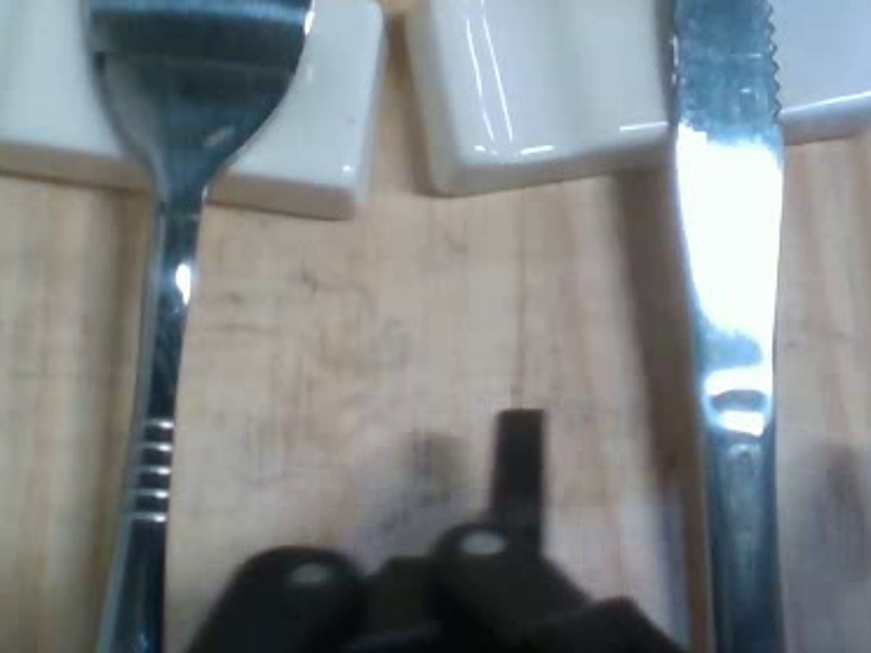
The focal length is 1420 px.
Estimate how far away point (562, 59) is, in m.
0.220
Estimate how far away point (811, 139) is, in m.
0.235
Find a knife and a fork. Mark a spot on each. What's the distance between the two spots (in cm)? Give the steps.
Knife: at (728, 139), depth ≈ 22.1 cm
Fork: at (196, 38), depth ≈ 20.2 cm
Difference across the image ≈ 8.0 cm
Depth difference = 22.1 − 20.2 = 1.9 cm
Distance = √(difference across the image² + depth difference²) = √(8.0² + 1.9²) = 8.2 cm
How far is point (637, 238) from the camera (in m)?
0.229
